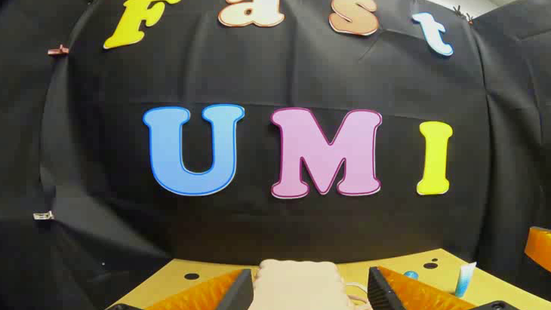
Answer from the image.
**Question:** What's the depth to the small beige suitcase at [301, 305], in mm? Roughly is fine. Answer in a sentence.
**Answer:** The depth is 380 mm.

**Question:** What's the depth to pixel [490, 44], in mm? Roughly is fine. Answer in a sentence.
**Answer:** The depth is 707 mm.

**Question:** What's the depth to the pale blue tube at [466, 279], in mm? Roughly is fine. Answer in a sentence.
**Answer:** The depth is 415 mm.

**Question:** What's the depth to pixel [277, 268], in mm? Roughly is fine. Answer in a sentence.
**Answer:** The depth is 577 mm.

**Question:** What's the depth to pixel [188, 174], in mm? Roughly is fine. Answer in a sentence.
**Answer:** The depth is 744 mm.

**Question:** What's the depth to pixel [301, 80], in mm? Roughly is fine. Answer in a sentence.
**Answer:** The depth is 758 mm.

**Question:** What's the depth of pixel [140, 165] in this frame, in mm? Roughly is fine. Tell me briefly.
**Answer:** 746 mm or so.

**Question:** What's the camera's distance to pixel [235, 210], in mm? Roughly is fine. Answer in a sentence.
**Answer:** It's about 773 mm away.

